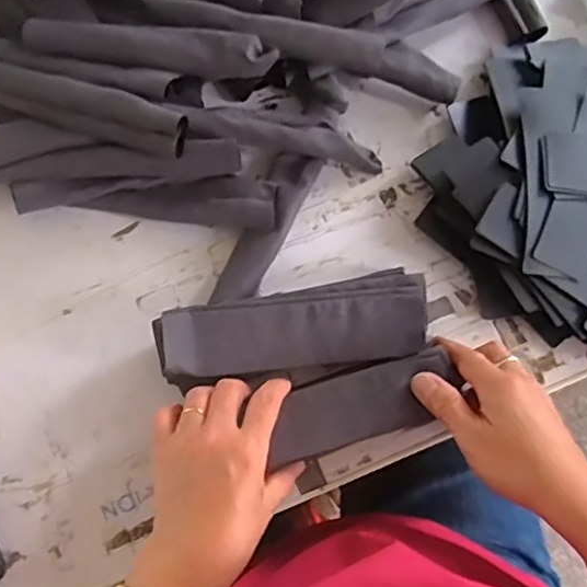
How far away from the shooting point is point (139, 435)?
47.2cm

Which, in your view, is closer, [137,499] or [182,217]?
[137,499]

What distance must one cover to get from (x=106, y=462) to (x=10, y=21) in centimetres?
34.3

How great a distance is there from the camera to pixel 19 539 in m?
0.438

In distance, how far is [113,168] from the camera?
48.7 cm

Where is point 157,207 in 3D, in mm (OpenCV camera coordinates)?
(-109, -64, 516)

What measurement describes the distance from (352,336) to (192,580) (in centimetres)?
20.1

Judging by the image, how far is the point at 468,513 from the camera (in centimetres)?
54.8

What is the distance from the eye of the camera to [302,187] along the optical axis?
1.696 ft

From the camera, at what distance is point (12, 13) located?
0.511m

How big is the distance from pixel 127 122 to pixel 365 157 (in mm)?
187

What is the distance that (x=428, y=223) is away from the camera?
1.747 ft

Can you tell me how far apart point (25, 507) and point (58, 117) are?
0.281m

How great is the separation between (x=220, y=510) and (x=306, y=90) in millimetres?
342

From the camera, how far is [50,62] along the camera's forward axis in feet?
1.562

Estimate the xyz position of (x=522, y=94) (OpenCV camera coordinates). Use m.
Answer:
(0.175, -0.150, 0.544)

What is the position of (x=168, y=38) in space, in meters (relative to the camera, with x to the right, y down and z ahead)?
(-0.093, -0.178, 0.488)

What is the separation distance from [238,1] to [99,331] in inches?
10.37

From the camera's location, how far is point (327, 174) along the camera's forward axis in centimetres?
55.1
